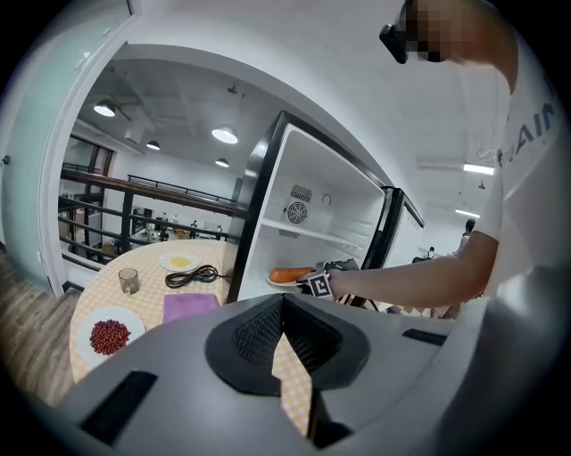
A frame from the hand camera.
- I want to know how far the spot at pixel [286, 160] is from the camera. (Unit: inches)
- ~13.4 in
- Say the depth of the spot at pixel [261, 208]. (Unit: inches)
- ~9.1 in
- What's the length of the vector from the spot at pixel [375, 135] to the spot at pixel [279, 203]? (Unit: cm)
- ~193.1 cm
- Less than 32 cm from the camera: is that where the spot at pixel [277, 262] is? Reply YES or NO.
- NO
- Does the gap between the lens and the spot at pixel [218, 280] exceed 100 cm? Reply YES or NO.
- NO
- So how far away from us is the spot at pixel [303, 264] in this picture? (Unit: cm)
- ~56.1 cm
